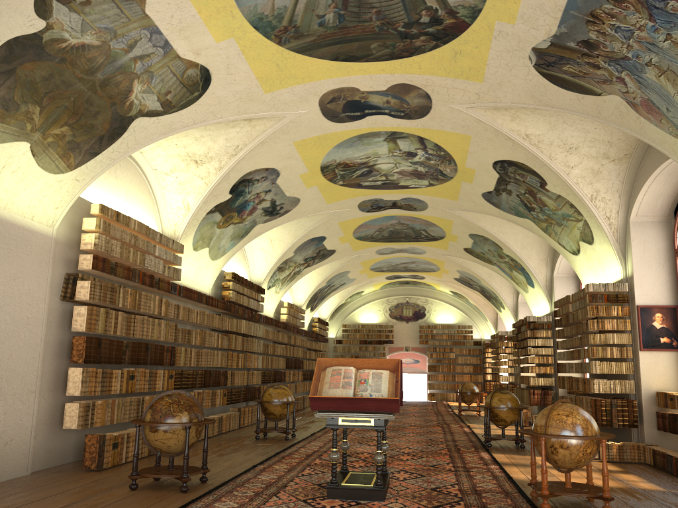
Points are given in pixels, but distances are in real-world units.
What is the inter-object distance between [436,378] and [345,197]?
70.2 feet

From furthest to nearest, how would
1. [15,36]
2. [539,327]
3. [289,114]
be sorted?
[539,327]
[289,114]
[15,36]

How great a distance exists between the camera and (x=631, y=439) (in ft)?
42.5

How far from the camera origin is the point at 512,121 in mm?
12394

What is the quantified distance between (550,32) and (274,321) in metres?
17.0

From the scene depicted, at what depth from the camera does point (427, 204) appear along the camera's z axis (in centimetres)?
1997

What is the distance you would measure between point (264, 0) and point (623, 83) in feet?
18.6

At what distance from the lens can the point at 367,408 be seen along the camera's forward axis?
8.14 m

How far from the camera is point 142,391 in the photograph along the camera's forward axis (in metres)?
12.5

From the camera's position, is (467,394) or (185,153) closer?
(185,153)

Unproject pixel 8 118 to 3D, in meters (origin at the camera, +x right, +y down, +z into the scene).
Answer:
(-4.78, -2.13, 8.51)

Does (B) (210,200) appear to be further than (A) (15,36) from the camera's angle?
Yes

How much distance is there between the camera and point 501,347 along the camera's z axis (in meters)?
29.9

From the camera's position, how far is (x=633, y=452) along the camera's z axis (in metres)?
12.2

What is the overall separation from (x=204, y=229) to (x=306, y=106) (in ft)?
16.5

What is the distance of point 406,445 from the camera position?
14.3m

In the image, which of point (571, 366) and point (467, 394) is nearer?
point (571, 366)

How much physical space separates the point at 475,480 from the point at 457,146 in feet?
26.4

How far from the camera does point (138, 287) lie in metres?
13.0

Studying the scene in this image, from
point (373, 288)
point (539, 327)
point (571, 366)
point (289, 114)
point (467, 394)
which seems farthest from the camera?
point (373, 288)

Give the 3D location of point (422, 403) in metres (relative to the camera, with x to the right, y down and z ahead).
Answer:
(4.83, 7.99, 34.09)

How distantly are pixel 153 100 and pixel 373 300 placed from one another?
3026cm

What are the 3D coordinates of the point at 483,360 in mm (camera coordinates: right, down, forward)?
(9298, 6103, 37902)
